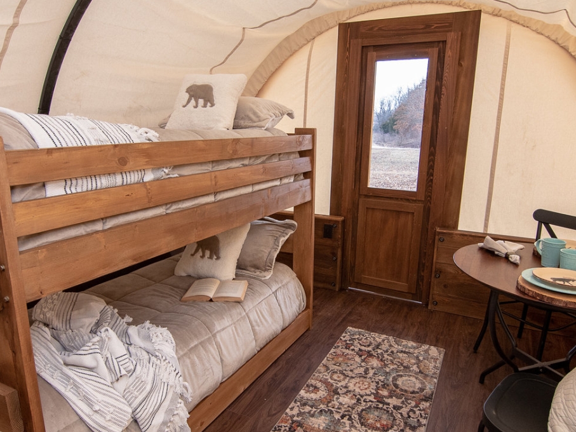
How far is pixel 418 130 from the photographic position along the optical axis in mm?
3400

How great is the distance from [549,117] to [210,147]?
2.44 meters

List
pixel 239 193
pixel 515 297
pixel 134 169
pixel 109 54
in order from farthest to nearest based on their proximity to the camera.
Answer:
pixel 109 54 → pixel 239 193 → pixel 515 297 → pixel 134 169

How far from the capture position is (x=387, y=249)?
3620 mm

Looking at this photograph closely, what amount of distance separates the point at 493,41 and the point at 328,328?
2325mm

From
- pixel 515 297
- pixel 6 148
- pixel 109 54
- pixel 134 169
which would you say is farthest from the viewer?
pixel 109 54

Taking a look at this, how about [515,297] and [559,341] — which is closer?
[515,297]

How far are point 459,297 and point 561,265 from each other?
1.34 metres

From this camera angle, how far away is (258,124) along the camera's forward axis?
2.61m

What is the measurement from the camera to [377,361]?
268 cm

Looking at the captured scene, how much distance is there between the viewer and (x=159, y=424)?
1.67m

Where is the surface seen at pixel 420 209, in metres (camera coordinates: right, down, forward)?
(1.04, -0.04, 3.45)

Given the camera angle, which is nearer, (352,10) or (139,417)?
(139,417)

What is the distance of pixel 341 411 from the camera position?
2.20 metres

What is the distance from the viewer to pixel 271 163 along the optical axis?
237 cm

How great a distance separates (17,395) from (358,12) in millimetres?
3279

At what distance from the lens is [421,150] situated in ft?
11.1

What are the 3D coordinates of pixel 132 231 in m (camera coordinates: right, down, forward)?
(-0.54, 0.05, 1.48)

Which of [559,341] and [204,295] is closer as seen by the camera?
[204,295]

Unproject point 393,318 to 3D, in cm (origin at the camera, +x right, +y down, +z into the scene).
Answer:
(80, 78, 330)

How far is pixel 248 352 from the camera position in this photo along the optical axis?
7.76 ft

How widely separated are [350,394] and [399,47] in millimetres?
2506

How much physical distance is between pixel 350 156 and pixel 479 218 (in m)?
1.11
